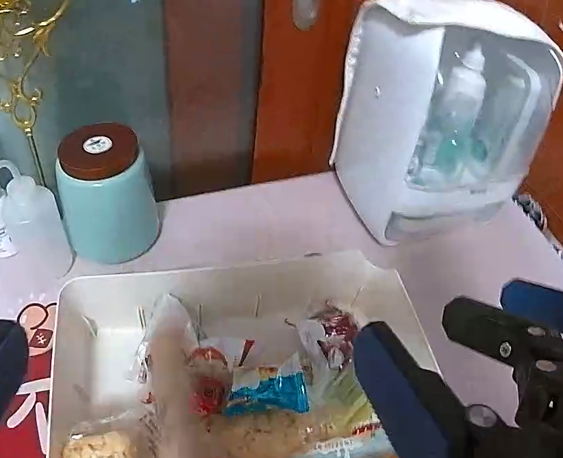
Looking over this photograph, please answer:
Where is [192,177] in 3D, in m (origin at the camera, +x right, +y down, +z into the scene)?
(-0.131, -0.075, 0.609)

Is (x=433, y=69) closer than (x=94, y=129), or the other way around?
(x=433, y=69)

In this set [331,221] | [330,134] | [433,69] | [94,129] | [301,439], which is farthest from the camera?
[330,134]

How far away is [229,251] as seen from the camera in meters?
0.509

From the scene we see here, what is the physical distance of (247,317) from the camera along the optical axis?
1.442 ft

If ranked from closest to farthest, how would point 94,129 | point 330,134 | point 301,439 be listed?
point 301,439 → point 94,129 → point 330,134

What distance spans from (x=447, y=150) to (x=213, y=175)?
336 millimetres

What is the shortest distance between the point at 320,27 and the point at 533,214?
1696 millimetres

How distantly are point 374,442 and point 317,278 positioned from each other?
0.172 metres

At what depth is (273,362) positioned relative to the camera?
39.4 centimetres

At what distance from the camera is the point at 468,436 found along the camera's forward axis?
0.074 meters

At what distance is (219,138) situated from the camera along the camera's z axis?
57.5cm

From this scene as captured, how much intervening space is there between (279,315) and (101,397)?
0.202 m

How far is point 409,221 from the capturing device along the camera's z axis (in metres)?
0.510

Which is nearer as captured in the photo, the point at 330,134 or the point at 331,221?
the point at 331,221

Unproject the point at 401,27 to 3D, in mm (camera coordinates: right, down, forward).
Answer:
(128, -193, 375)

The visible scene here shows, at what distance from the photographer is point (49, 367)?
1.189 ft

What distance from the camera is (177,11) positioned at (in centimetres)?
42.5

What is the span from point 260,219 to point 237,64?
0.664ft

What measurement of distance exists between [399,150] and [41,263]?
414mm

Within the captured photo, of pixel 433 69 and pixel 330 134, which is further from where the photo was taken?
pixel 330 134

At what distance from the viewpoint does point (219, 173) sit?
61.7cm

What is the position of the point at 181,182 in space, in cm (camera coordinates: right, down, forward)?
(-14.7, -6.9, 60.7)
